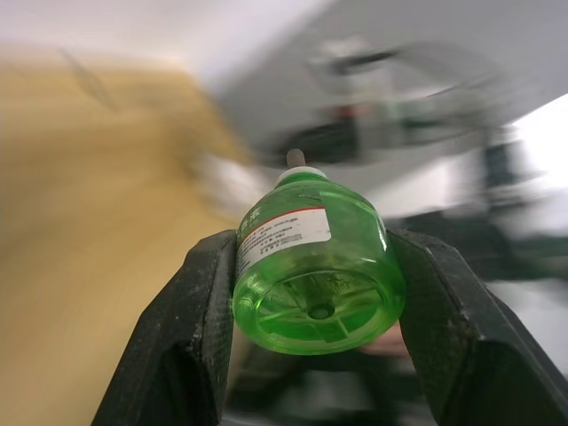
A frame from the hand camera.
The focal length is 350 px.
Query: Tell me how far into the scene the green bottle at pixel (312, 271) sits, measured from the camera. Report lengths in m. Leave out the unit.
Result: 0.075
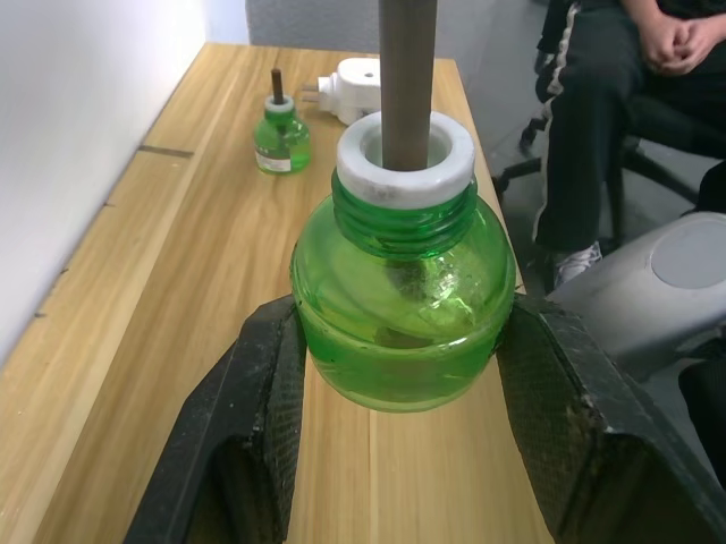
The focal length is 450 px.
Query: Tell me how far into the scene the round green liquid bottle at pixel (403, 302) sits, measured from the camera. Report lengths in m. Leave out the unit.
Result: 0.076
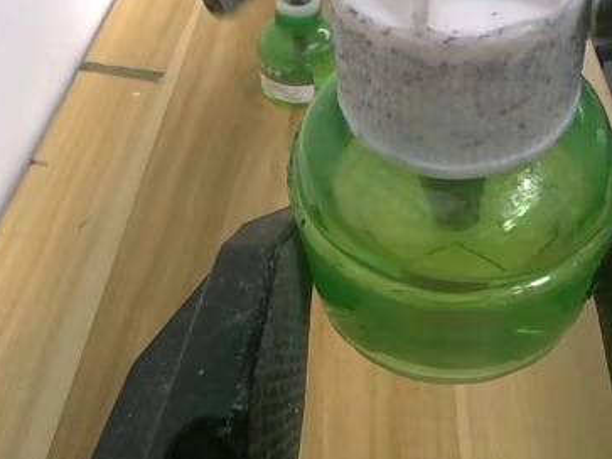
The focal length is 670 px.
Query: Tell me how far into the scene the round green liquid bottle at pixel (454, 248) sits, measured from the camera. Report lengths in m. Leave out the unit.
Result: 0.071
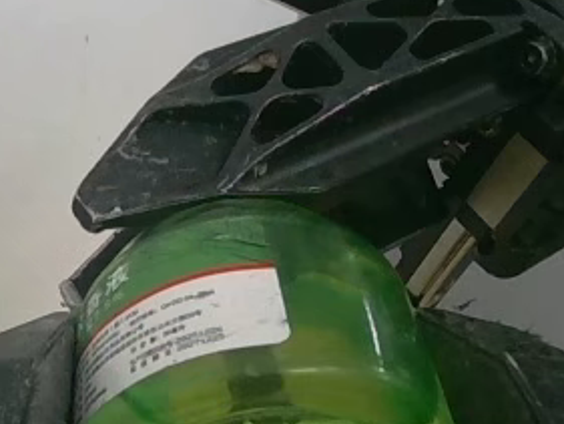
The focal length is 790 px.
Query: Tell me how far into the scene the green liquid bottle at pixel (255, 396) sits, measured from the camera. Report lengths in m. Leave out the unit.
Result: 0.073
